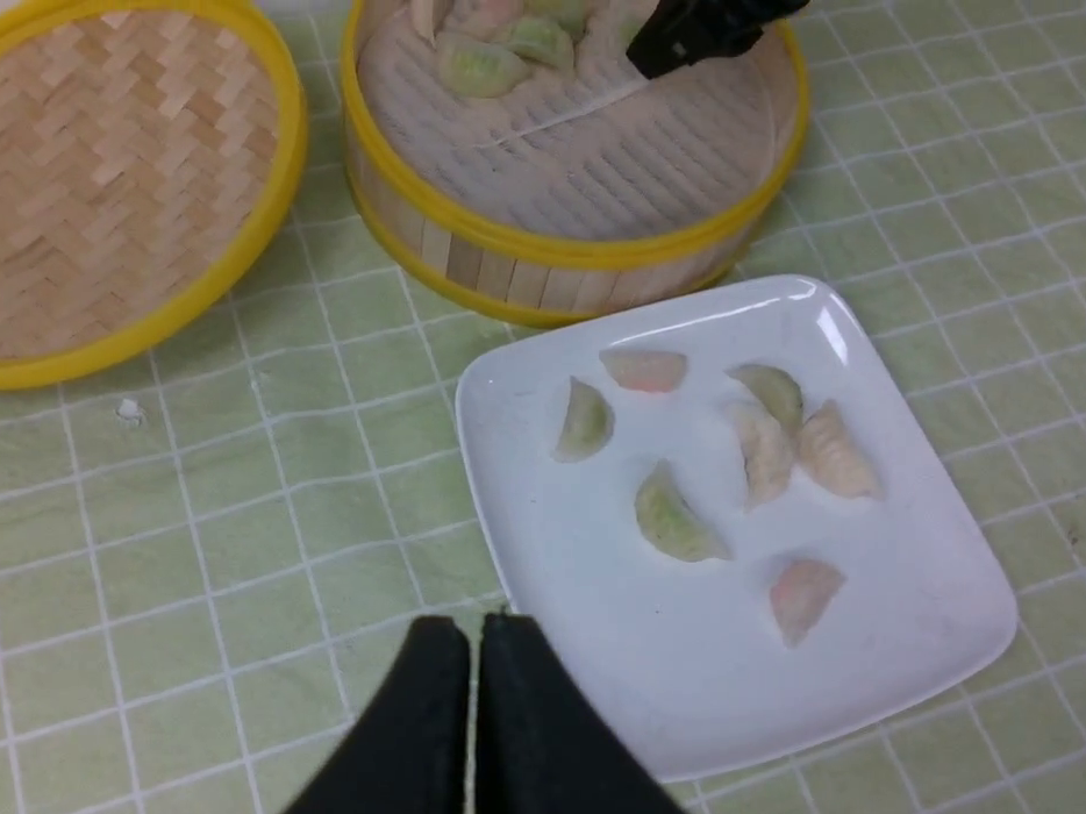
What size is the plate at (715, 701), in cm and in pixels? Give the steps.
Actual size: about 23.8 cm
Opposite edges: (649, 305), (816, 743)
Size in pixels = sqrt((816 - 649)^2 + (743 - 305)^2) = 469 px
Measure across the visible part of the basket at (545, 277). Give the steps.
Actual size: about 23.3 cm
Opposite edges: (346, 155), (783, 182)
Size in pixels = sqrt((783 - 346)^2 + (182 - 155)^2) = 438 px
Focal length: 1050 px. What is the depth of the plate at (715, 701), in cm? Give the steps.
Depth = focal length * actual size / size in pixels = 1050 * 23.8 / 469 = 53.3 cm
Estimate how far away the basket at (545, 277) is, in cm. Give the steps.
Depth = focal length * actual size / size in pixels = 1050 * 23.3 / 438 = 55.9 cm
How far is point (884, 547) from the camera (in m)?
0.534
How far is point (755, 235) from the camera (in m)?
0.623
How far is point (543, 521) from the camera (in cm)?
52.6
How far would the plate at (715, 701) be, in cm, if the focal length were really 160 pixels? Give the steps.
Depth = focal length * actual size / size in pixels = 160 * 23.8 / 469 = 8.1 cm
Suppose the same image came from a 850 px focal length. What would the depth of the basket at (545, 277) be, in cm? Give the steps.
Depth = focal length * actual size / size in pixels = 850 * 23.3 / 438 = 45.2 cm
